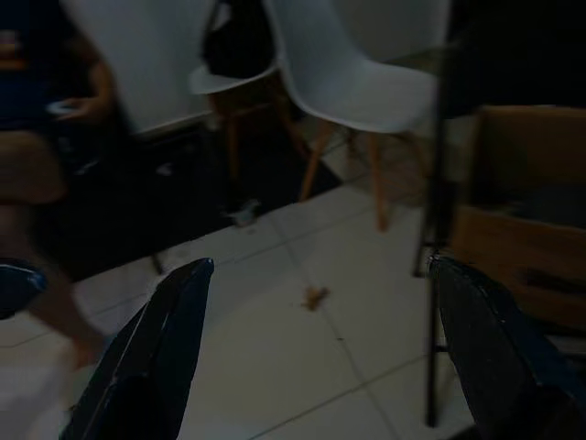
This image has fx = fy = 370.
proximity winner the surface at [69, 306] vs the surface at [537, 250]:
the surface at [537, 250]
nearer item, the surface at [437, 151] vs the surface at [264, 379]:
the surface at [437, 151]
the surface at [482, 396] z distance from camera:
8.0 cm
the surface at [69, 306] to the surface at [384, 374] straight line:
75.8 cm
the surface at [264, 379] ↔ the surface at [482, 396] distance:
87.6 cm
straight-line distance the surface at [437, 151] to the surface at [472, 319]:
63.3 cm
